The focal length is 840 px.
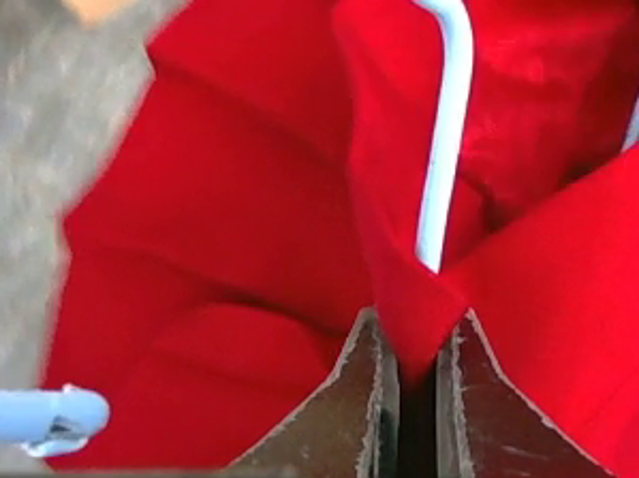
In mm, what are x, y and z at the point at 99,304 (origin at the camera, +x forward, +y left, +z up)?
(356, 88, -26)

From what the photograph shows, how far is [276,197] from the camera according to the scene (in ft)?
1.186

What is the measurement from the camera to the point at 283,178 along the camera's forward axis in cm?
36.4

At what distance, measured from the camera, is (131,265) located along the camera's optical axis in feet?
1.184

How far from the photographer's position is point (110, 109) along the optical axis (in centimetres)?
41.9

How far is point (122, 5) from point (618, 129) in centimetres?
24.9

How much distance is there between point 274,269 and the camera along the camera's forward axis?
0.348m

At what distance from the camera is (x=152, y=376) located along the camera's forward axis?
334mm

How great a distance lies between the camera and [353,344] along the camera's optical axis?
0.121m

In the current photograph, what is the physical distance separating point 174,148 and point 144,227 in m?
0.040

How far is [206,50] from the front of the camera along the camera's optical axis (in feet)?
1.298

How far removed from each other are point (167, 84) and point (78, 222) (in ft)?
0.252

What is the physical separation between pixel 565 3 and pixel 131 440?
9.76 inches

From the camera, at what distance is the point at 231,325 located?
336mm

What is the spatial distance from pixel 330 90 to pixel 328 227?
63 mm

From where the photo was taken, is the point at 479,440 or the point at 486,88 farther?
the point at 486,88

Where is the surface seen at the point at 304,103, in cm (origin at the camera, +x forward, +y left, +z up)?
(37.0, 0.6, 6.0)

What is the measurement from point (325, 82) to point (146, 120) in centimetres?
8.5

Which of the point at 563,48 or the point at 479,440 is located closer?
the point at 479,440

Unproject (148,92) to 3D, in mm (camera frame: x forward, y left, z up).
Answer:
(400, 78, 68)
